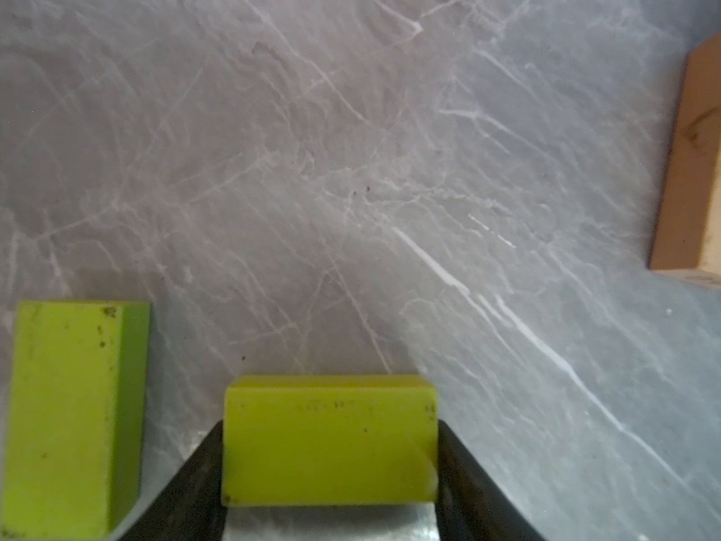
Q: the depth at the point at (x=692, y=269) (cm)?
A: about 10.1 cm
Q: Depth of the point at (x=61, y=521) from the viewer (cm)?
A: about 7.6 cm
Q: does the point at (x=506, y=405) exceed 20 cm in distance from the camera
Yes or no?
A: no
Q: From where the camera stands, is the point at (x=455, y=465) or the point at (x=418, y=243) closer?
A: the point at (x=455, y=465)
